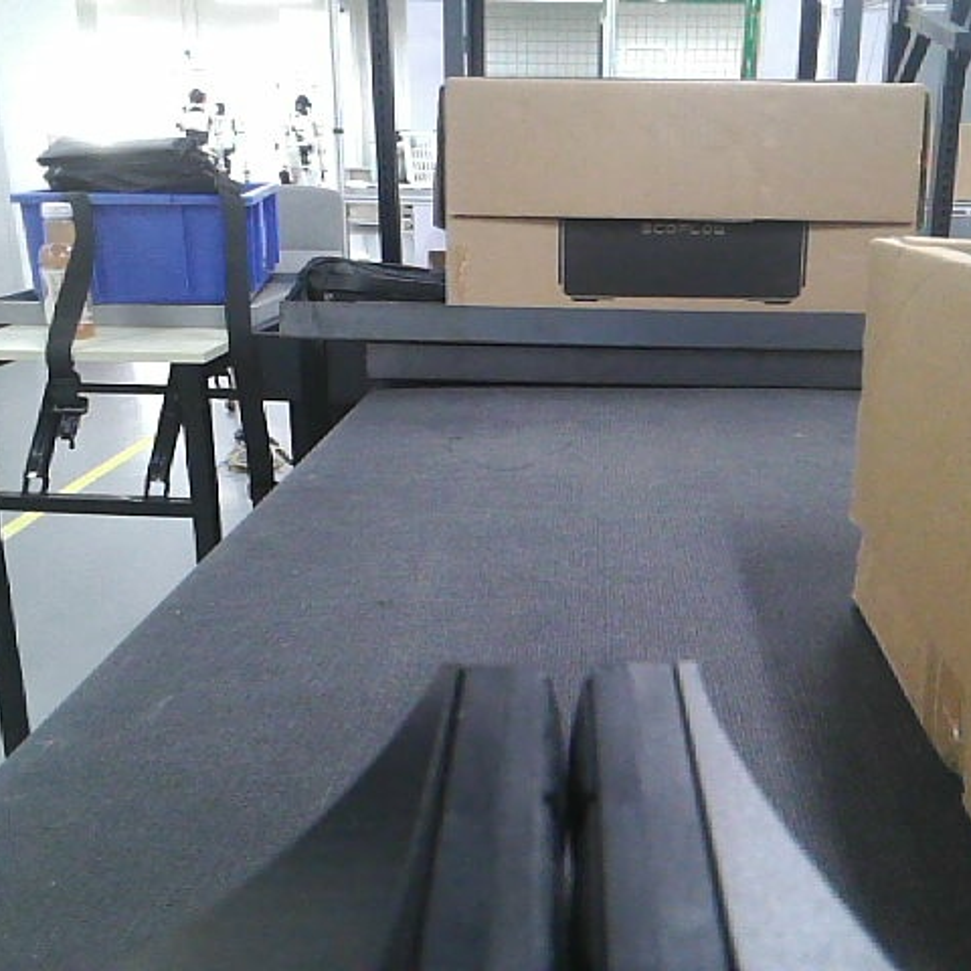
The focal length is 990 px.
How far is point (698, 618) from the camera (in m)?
0.521
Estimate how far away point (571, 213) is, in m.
0.977
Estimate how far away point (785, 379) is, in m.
1.009
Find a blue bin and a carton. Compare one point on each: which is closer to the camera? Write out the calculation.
Blue bin: at (158, 243), depth ≈ 149.6 cm
Carton: at (595, 193), depth ≈ 97.4 cm
Compare the depths: 97.4 < 149.6
Closer: carton
